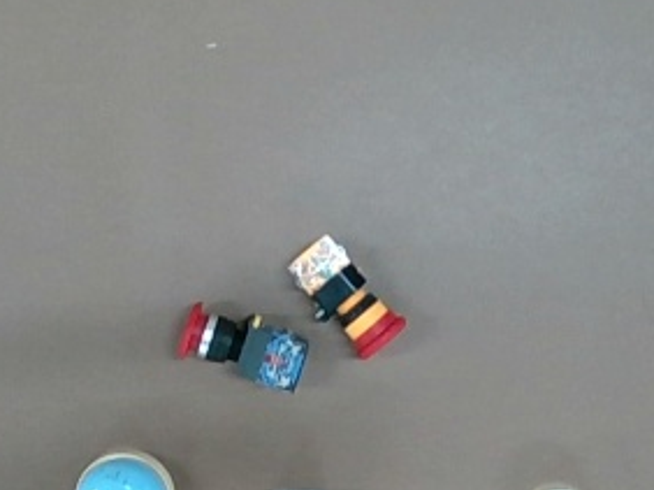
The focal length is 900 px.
Judging from the image, how far is point [10, 191] from point [534, 191]?
A. 711 mm
B. 161 mm
C. 338 mm
D. 1497 mm
C
Judging from the image, how far is point [643, 47] from point [379, 486]?
A. 181 mm
B. 327 mm
C. 590 mm
B
Judging from the image, how far is point [189, 219] from point [511, 26]?
A. 517 mm
B. 238 mm
C. 1122 mm
D. 2437 mm
B
